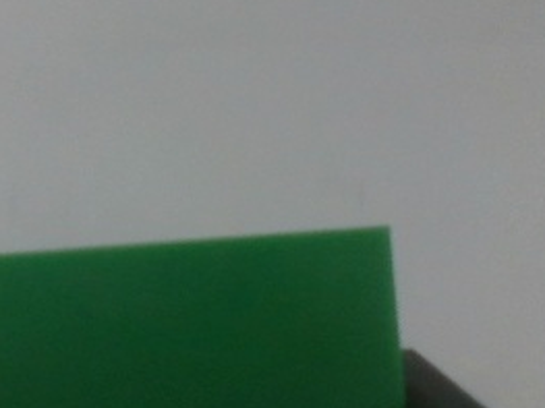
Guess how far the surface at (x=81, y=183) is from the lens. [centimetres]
28.9
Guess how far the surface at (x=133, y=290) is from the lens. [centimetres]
10.4
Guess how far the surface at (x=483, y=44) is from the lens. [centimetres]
32.9
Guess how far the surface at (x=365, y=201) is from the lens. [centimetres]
30.8
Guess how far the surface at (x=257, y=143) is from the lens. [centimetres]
30.5
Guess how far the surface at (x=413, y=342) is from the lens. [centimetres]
30.0
